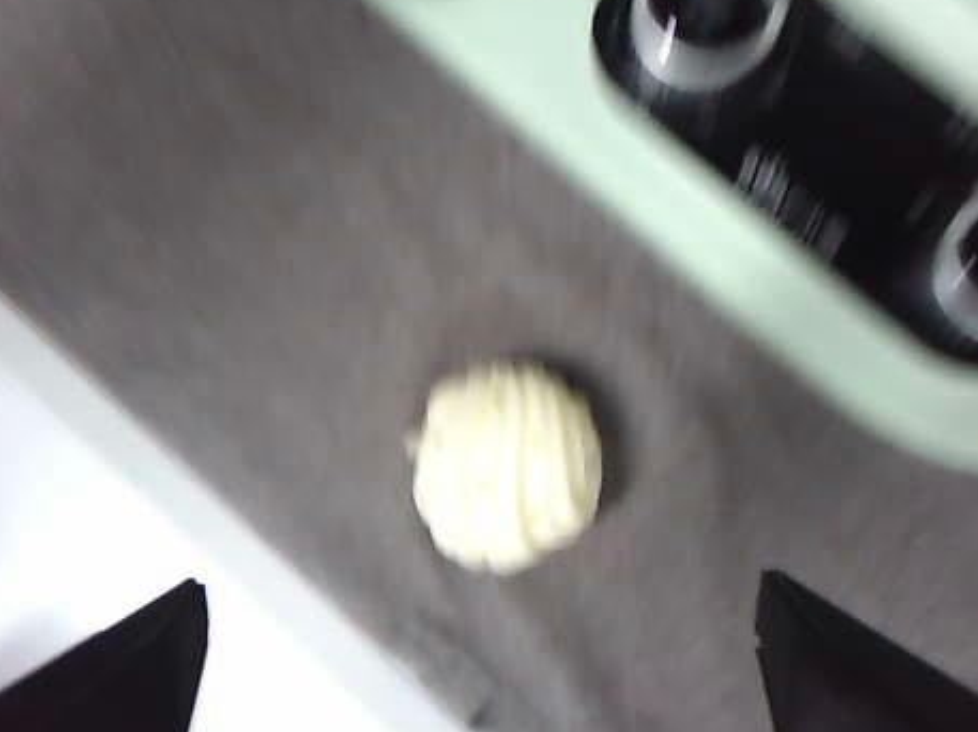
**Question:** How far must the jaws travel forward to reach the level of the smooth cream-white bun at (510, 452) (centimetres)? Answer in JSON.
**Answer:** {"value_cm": 12.7}

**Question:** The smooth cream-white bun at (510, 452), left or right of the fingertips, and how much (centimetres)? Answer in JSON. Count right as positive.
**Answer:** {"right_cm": 0.7}

